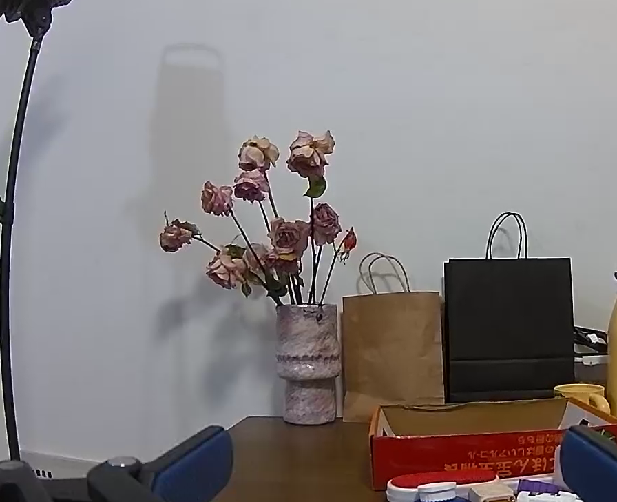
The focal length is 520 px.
Distance of the surface at [611, 236] relative to the surface at [550, 372], in cm? Roughly is fine.
Somewhere around 36 centimetres.
So how far away from us is the surface at [58, 430] in this picture, in cm? Roughly is fine.
The surface at [58, 430] sits about 121 centimetres away.
Guess how far the surface at [566, 493] is from the lens. (Unit: cm) Roughly is fine.
43 centimetres or so.
Estimate the real-world distance between the surface at [262, 452] and the surface at [58, 430]. (Unit: cm) Roughly is fine.
Looks like 76 centimetres.
How far does the surface at [566, 493] sit from the surface at [394, 393], in cm? Roughly is fine.
Roughly 56 centimetres.
